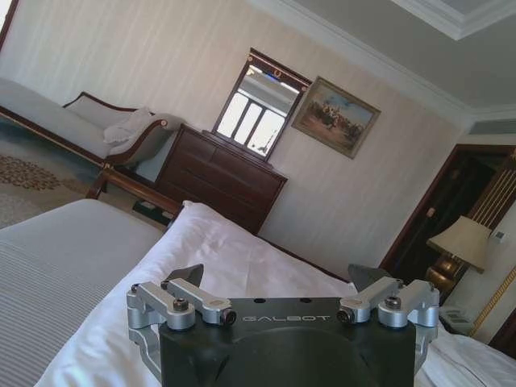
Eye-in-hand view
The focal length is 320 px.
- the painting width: 80 centimetres
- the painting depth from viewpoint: 347 centimetres
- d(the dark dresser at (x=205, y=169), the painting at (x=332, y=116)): 151 centimetres
